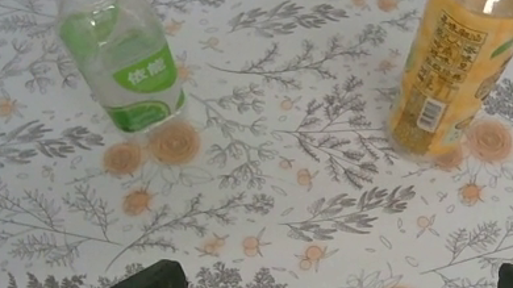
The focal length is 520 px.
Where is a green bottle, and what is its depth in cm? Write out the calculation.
Pixel: (116, 34)
Opposite edges: (71, 55), (151, 8)
Apparent size = √((151 - 71)² + (55 - 8)²) = 93 px
Real size ≈ 5.8 cm
Distance = focal length × real size / apparent size = 520 × 5.8 / 93 = 32.4 cm
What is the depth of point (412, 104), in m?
0.360
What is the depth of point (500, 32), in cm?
27.6
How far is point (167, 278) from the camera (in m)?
0.135
